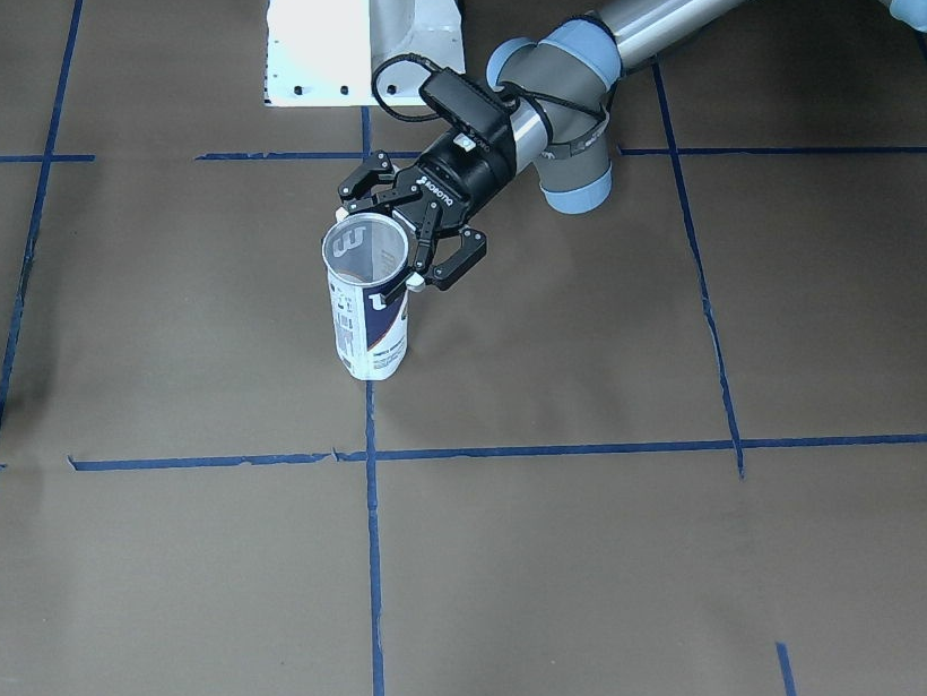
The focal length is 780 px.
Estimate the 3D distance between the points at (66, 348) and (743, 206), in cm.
83.1
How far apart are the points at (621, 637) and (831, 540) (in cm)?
25.2
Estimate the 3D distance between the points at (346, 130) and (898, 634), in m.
0.840
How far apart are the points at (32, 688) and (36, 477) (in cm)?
20.5
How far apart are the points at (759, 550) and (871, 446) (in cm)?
18.7
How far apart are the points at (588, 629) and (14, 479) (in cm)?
60.6
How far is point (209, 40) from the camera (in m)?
1.062
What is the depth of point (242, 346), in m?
0.881
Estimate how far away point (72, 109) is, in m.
1.004
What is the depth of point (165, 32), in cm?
106.6
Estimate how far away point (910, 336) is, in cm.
92.5
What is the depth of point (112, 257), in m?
0.918
